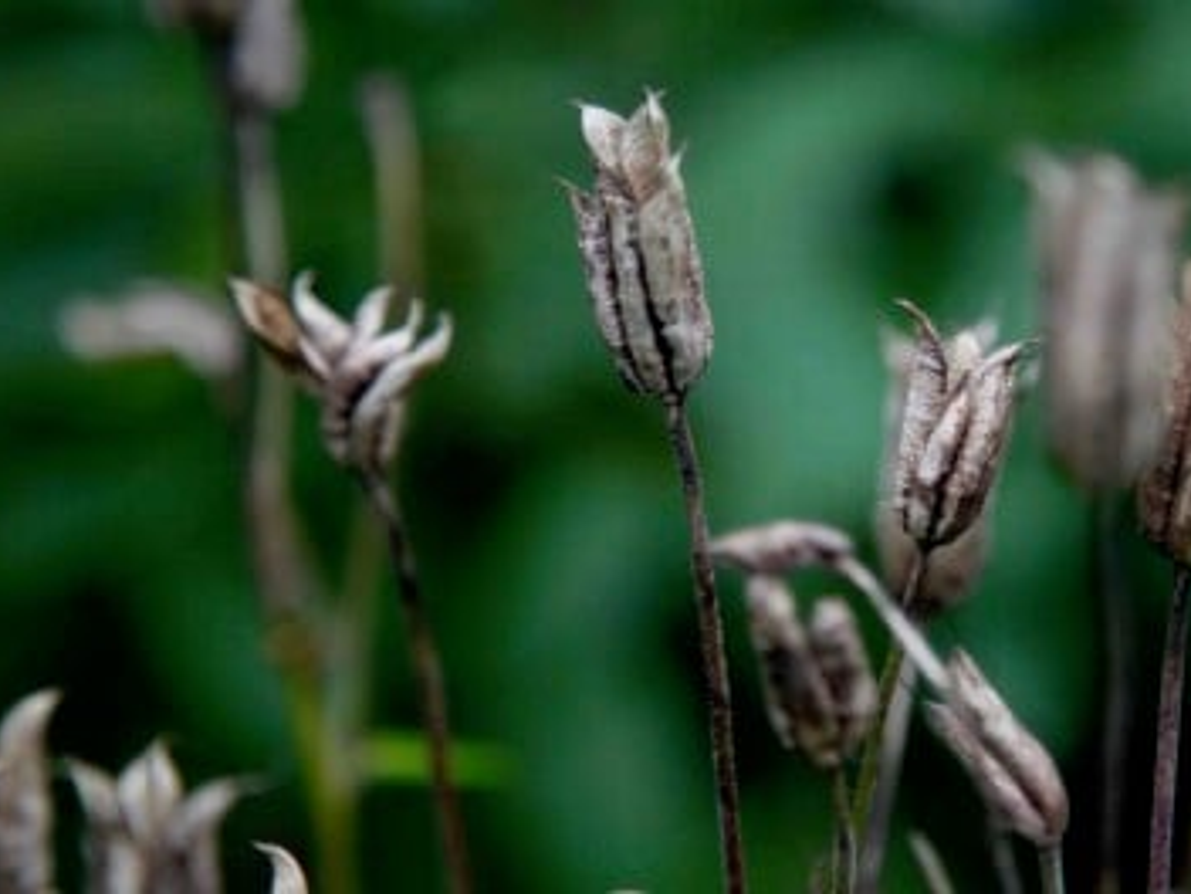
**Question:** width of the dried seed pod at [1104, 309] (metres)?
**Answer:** Roughly 0.009 m

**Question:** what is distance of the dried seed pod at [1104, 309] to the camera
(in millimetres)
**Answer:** Roughly 293 mm

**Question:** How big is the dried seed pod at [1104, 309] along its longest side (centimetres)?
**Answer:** Roughly 2.3 cm

